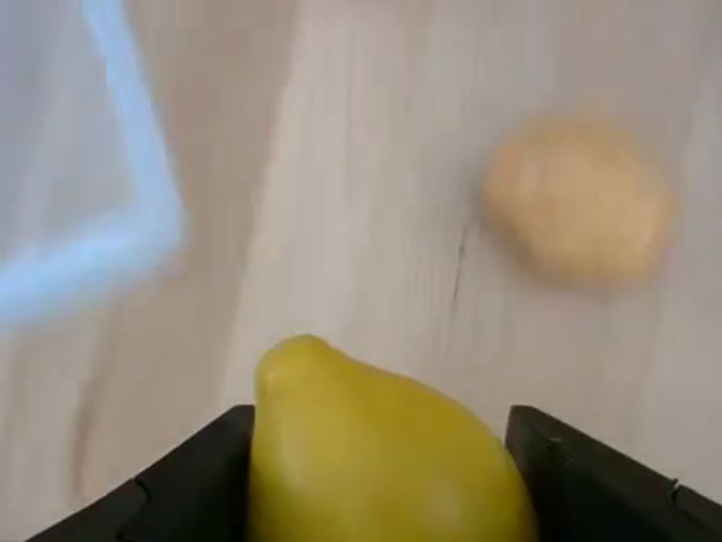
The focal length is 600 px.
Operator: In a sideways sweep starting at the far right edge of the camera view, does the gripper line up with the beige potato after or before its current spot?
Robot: before
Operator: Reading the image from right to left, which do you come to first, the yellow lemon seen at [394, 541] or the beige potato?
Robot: the beige potato
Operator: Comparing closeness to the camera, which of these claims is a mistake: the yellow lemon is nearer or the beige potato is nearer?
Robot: the beige potato is nearer
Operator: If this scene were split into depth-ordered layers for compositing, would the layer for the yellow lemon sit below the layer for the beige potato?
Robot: no
